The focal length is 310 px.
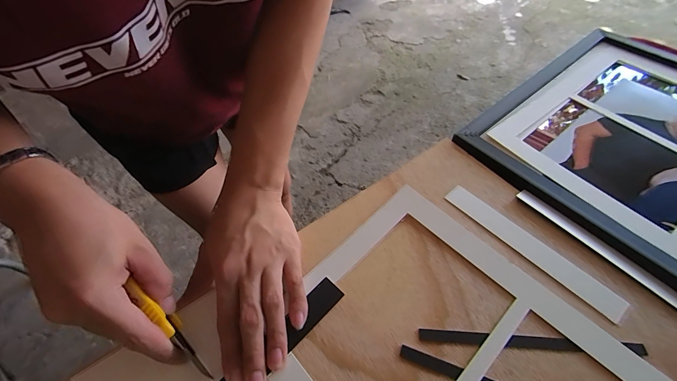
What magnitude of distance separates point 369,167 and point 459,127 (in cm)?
46.6

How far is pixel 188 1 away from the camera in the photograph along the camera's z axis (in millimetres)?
246

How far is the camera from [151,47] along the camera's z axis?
235mm

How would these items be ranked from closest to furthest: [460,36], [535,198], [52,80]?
[52,80] < [535,198] < [460,36]

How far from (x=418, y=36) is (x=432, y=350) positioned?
2.086m

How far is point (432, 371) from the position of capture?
248 mm

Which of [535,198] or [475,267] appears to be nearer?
[475,267]

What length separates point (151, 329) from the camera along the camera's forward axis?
0.229 metres

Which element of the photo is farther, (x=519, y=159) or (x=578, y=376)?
(x=519, y=159)

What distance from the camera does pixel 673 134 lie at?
0.383 m

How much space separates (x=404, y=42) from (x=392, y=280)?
1.979 metres

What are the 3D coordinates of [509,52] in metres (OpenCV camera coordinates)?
(1.012, -0.818, 1.848)

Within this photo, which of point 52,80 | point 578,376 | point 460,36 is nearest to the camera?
point 52,80

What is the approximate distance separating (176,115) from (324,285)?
24.0 centimetres

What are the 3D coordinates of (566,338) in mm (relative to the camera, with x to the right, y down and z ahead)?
(188, 121, 257)

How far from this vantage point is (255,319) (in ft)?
0.810

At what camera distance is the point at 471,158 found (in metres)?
0.372

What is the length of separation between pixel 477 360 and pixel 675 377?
14.8 centimetres

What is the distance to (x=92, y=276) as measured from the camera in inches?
8.30

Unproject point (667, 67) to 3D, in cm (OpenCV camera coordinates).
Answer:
(48.5, -18.2, 46.1)

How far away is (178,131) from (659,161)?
0.575 metres

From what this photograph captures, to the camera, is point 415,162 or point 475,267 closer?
point 475,267

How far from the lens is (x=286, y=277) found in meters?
0.278
